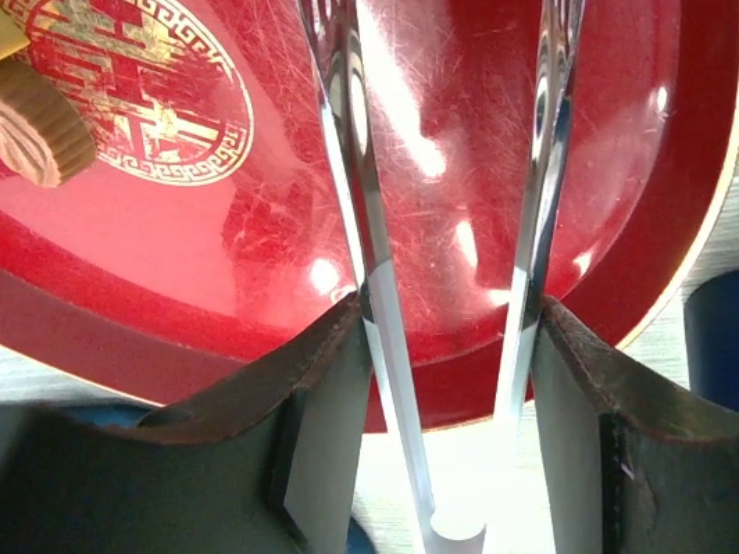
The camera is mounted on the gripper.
Q: Seen from the camera, would moving rightward make the gripper's sideways miss of the gold emblem worse?
A: yes
Q: Right or left: which direction should I push the gold emblem to widen its gap from the photo's centre line?
A: left
